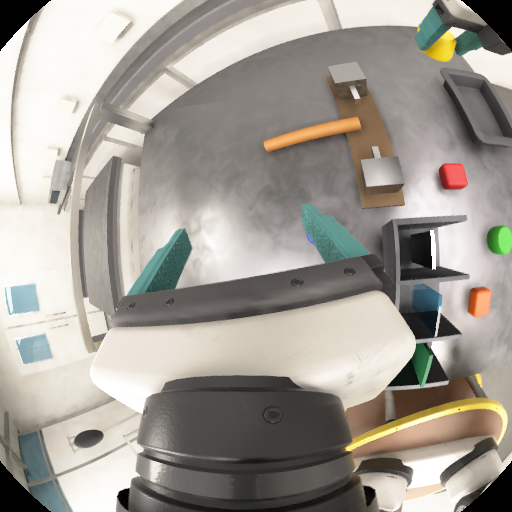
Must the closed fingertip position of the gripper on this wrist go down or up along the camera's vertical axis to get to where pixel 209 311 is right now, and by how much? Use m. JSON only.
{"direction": "down", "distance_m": 0.046}

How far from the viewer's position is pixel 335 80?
27.3 cm

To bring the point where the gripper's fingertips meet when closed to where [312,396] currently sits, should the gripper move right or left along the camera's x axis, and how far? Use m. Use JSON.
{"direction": "right", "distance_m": 0.024}

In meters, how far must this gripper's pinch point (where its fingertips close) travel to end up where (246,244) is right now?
0.292

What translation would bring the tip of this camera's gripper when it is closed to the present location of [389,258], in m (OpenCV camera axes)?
(0.217, 0.031, 0.074)

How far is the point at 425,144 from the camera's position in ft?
0.844

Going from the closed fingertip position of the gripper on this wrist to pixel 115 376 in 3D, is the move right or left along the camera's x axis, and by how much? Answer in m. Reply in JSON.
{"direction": "left", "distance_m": 0.033}

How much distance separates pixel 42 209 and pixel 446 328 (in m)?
4.907

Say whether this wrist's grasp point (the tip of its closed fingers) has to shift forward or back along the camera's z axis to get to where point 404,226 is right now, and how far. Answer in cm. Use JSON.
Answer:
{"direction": "forward", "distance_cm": 4.8}

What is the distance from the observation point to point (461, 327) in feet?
0.771

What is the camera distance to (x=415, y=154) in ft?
0.898

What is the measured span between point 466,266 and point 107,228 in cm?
150.4

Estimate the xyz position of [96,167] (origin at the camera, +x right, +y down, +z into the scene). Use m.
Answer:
(-1.454, -0.807, 1.260)

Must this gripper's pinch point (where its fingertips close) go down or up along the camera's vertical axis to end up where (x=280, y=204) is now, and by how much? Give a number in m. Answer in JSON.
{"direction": "up", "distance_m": 0.087}

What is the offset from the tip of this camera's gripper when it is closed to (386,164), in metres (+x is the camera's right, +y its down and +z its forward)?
(0.230, -0.126, 0.073)

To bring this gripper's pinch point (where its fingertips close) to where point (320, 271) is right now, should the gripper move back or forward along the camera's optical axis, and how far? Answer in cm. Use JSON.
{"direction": "back", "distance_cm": 11.1}

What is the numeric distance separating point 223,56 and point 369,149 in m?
0.818

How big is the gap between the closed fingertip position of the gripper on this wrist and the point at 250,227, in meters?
0.287

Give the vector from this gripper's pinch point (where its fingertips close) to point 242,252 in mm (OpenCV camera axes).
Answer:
(-22, 19, 299)

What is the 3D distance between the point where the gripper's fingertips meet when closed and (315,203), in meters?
0.261
